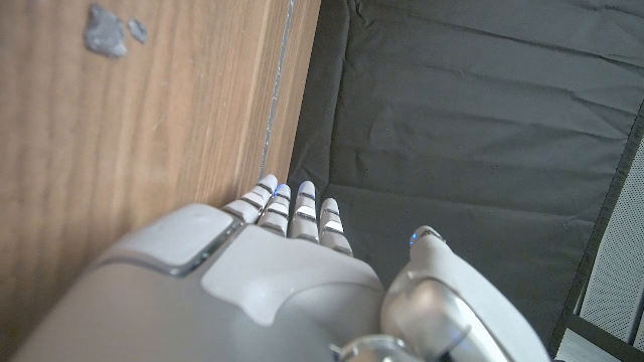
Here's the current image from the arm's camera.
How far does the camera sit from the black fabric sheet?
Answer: 53.1 cm
